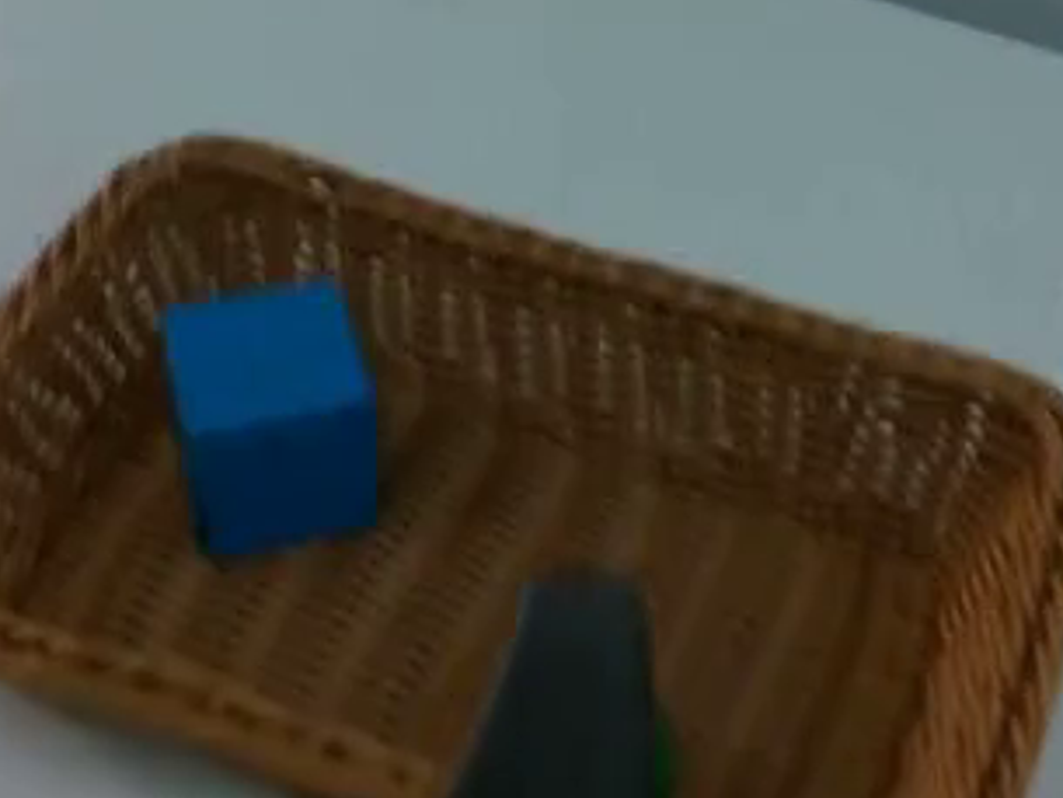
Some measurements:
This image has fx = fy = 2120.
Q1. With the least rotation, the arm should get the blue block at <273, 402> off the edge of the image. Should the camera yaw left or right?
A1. right

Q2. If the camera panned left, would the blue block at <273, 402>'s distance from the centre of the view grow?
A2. no

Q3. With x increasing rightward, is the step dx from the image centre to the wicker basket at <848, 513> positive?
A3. yes

